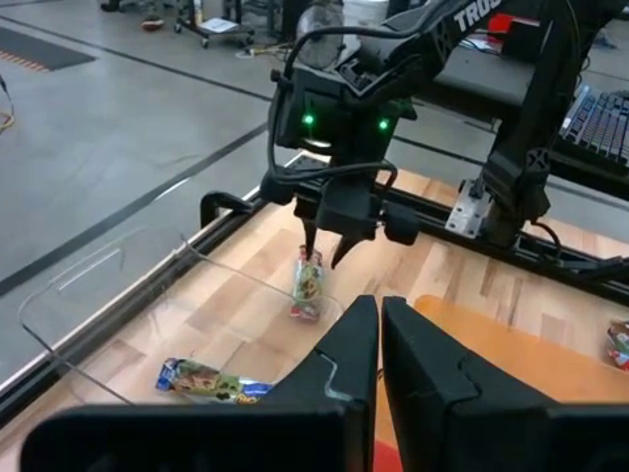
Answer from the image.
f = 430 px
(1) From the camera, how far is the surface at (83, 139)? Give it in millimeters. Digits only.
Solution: 2588
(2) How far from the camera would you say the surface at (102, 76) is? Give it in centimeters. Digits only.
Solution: 333.8
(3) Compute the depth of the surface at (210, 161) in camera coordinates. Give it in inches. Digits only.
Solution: 98.9
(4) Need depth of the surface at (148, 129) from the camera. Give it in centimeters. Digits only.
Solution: 275.9
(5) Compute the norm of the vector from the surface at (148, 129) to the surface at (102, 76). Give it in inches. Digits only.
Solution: 38.3
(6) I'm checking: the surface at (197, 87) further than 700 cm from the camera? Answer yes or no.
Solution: No
